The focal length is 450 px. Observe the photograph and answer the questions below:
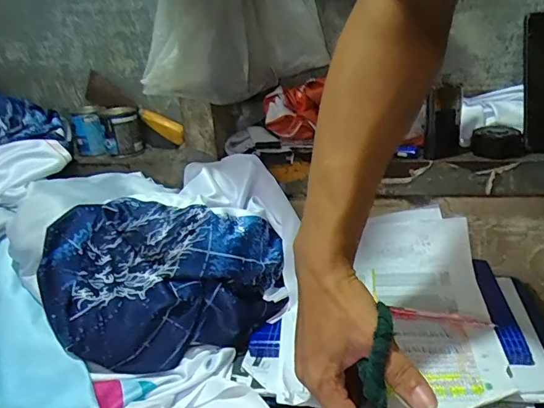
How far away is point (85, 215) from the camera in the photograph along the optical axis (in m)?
0.489

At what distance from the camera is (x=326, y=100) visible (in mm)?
379

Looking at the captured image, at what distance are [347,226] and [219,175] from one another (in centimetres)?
26.6

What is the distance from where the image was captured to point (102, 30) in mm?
655

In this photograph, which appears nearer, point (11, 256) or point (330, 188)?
point (330, 188)

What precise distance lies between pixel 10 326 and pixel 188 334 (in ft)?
0.580

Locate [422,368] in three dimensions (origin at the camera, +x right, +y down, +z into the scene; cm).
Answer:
(14.5, 15.8, 42.7)

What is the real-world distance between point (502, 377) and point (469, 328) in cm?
6.8

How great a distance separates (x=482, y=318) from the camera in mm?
478

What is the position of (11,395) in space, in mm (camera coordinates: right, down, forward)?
(-241, 178, 435)

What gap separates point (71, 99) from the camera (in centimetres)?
70.4

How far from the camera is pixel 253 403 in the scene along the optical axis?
432 mm

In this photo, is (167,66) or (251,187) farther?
(251,187)

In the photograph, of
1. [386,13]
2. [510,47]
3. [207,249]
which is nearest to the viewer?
[386,13]

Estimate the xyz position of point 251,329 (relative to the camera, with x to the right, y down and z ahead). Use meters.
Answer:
(-0.022, 0.140, 0.507)

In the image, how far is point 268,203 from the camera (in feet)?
1.847

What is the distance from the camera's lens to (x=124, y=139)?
65.6cm

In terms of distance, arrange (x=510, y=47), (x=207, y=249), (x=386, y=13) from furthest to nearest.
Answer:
1. (x=510, y=47)
2. (x=207, y=249)
3. (x=386, y=13)

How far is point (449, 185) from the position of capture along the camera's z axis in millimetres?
554

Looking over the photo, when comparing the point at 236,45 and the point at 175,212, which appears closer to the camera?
the point at 175,212

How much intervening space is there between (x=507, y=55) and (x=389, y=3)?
29.8cm

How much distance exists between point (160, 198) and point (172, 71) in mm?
143

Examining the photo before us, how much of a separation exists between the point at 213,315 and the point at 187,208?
0.121m
